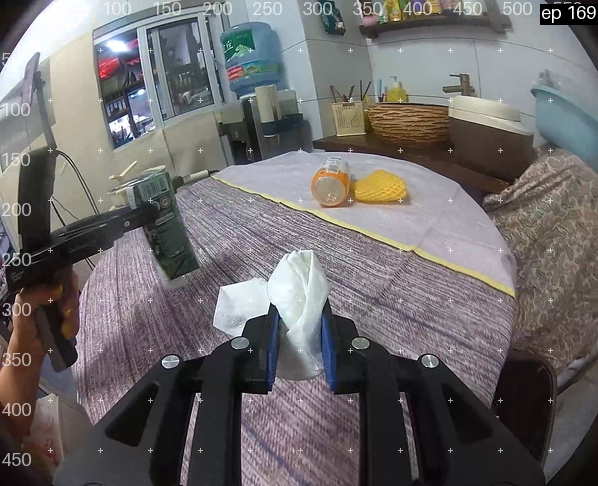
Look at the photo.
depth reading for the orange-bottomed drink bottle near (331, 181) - 34 cm
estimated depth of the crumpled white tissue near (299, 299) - 11 cm
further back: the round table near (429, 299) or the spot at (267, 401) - the round table near (429, 299)
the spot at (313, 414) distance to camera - 13 cm
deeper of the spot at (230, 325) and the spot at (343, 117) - the spot at (343, 117)
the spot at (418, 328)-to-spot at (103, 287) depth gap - 13 cm
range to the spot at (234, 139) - 108 cm
